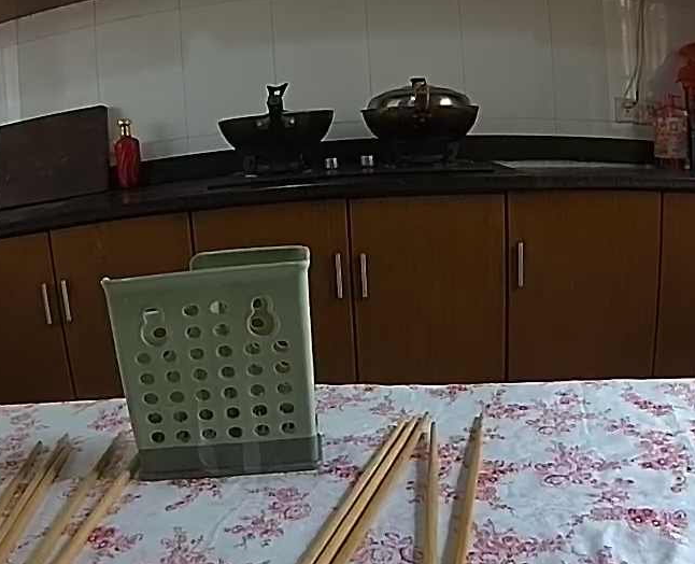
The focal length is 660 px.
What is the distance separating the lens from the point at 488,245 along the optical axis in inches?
60.43

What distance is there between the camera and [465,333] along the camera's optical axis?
1.58 meters

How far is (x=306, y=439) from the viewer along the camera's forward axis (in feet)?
1.39

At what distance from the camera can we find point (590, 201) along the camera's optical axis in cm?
150.9

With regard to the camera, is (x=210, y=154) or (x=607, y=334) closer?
(x=607, y=334)

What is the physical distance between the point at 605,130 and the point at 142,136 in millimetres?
1476

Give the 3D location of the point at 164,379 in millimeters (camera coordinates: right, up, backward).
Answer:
(-117, -59, -406)

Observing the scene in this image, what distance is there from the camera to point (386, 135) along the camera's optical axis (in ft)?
5.66

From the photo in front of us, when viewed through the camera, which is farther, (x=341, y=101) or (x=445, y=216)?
(x=341, y=101)

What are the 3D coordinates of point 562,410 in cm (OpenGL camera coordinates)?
(17.1, -9.8, -49.9)

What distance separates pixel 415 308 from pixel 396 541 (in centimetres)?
124.0

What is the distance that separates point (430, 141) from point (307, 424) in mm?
1398

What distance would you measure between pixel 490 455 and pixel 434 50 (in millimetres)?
1775

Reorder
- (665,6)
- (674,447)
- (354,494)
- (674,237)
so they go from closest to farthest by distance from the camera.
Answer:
(354,494) → (674,447) → (674,237) → (665,6)

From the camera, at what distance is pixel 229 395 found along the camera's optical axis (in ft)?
1.36

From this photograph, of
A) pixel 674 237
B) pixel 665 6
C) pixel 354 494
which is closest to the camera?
pixel 354 494

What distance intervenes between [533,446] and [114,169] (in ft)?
6.10

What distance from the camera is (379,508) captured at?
368 mm

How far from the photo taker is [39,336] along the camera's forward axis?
1576 mm

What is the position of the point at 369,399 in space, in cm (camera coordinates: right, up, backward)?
(1.8, -9.7, -54.0)

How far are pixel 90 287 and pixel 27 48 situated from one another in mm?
1038

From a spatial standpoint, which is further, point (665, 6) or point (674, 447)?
point (665, 6)

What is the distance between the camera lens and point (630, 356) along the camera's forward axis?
1.58 meters
